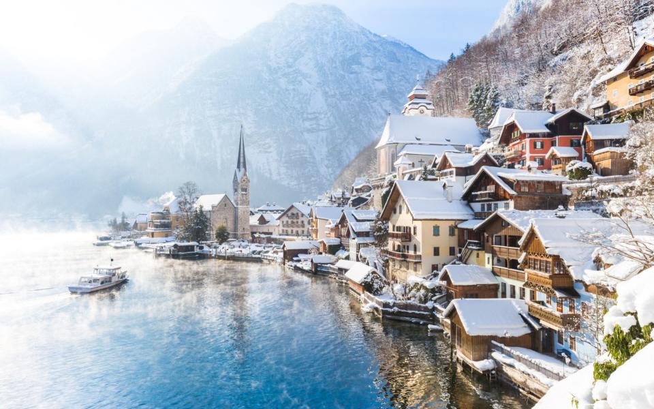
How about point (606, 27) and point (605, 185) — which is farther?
point (606, 27)

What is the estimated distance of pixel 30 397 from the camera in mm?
24094

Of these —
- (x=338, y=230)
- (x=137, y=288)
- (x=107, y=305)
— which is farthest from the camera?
(x=338, y=230)

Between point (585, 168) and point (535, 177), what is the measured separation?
8640 millimetres

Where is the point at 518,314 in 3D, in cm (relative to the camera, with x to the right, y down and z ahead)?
(1313, 753, 2523)

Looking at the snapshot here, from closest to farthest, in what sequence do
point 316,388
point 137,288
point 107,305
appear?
point 316,388, point 107,305, point 137,288

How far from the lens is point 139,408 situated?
2239 centimetres

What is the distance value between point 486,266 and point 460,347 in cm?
1216

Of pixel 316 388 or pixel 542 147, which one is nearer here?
pixel 316 388

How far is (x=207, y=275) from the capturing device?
68.3 metres

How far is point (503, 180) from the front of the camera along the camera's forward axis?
122 ft

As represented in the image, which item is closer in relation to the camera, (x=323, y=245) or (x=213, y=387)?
(x=213, y=387)

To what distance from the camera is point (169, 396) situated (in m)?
23.7

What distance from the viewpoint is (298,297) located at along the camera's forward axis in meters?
48.5

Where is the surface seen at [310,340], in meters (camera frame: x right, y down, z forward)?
(-1.47, 11.99, 32.53)

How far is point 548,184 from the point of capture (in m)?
36.3

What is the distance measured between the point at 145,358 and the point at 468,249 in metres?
31.3

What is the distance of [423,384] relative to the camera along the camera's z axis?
23297 millimetres

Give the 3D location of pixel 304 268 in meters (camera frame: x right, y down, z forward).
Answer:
(-4.22, 12.27, 70.25)

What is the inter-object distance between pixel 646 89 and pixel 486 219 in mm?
26666

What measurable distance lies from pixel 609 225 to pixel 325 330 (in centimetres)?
2403

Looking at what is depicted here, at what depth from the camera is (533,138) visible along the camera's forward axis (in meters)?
49.7

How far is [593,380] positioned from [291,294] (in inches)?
1794
